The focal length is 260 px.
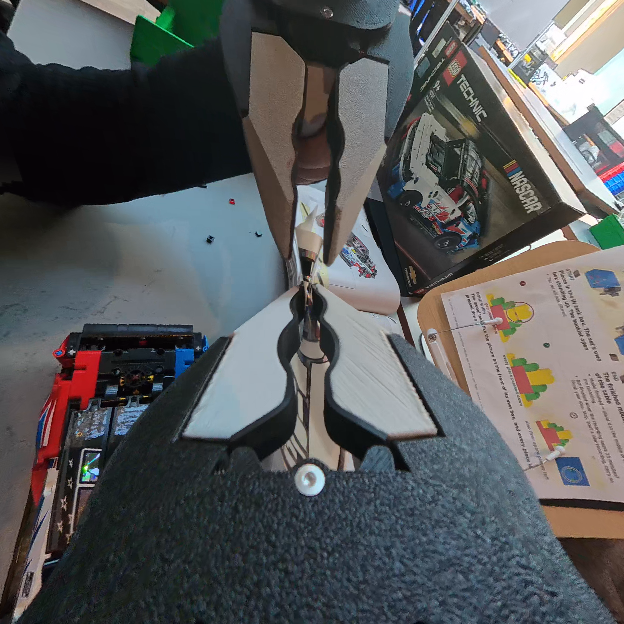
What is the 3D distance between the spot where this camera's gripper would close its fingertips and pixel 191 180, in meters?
0.199

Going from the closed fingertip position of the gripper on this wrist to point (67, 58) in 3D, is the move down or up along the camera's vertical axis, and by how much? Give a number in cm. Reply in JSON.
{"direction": "up", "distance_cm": 35.6}

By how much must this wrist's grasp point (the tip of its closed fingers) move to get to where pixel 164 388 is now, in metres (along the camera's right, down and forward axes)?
(-0.132, 0.083, 0.083)

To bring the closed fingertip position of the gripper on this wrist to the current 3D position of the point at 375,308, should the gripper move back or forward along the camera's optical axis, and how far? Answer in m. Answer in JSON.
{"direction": "forward", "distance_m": 0.278}

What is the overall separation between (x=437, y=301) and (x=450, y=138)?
31.6 centimetres

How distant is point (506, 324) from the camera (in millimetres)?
367

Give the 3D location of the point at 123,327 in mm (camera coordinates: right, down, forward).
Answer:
(-177, 15, 246)

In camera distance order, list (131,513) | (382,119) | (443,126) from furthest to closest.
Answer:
(443,126), (382,119), (131,513)

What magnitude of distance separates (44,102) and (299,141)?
0.217 metres

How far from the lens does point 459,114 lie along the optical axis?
1.550ft

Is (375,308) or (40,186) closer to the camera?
(40,186)

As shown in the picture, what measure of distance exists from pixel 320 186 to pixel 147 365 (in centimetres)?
47.0

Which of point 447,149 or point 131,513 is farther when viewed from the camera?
point 447,149

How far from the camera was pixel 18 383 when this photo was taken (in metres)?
0.230

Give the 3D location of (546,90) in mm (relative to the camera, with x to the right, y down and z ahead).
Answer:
(3053, -2880, 3404)

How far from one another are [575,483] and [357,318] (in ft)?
1.349

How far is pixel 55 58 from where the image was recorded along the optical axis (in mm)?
373

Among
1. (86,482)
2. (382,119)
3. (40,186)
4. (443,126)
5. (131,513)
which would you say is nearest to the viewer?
(131,513)

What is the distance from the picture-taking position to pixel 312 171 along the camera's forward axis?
0.195 m

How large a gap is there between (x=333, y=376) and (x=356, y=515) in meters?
0.037

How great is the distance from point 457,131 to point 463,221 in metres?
0.173

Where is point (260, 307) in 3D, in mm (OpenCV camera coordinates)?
(-73, -6, 369)

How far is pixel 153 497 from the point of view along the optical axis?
0.052 meters

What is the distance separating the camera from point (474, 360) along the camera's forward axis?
1.232 feet

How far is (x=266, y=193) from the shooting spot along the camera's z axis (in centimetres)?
11.9

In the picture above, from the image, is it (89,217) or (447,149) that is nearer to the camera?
(89,217)

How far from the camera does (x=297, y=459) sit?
0.311m
